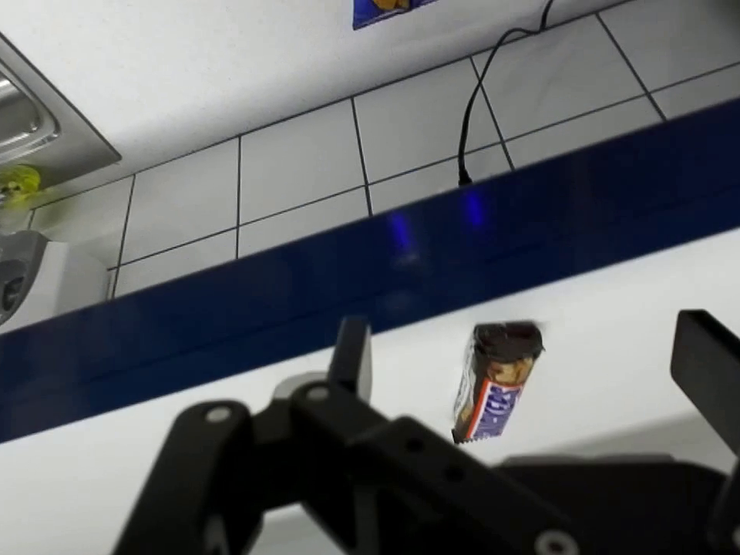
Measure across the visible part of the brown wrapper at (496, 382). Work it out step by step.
True size ~ 3.3 cm
Opposite edges: (462, 375), (524, 388)
Apparent size = sqrt((524 - 462)**2 + (388 - 375)**2) = 63 px
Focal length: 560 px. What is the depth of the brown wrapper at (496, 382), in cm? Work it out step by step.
Depth = focal length * true size / apparent size = 560 * 3.3 / 63 = 29.3 cm
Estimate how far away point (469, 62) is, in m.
0.90
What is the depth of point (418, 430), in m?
0.09
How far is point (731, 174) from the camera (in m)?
0.26
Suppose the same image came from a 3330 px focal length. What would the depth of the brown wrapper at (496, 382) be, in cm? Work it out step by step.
Depth = focal length * true size / apparent size = 3330 * 3.3 / 63 = 174.4 cm
